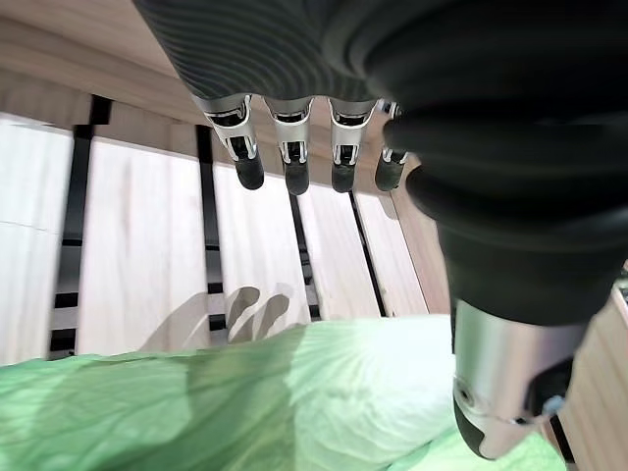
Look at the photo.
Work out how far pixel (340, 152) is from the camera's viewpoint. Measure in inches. 6.4 in
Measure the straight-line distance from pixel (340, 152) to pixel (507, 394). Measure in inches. 5.1 in
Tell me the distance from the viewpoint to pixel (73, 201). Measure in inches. 7.3 in
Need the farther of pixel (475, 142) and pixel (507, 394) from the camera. Pixel (507, 394)
